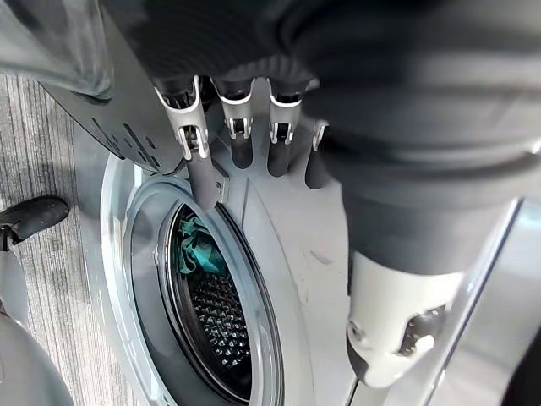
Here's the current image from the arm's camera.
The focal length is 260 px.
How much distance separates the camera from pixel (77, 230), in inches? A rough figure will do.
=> 24 inches
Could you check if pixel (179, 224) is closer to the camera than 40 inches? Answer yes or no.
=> Yes
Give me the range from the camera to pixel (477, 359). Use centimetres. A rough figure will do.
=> 13 centimetres
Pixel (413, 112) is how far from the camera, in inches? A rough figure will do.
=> 2 inches
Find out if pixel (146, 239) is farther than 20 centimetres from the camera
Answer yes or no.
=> Yes
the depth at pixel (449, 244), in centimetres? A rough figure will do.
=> 6 centimetres
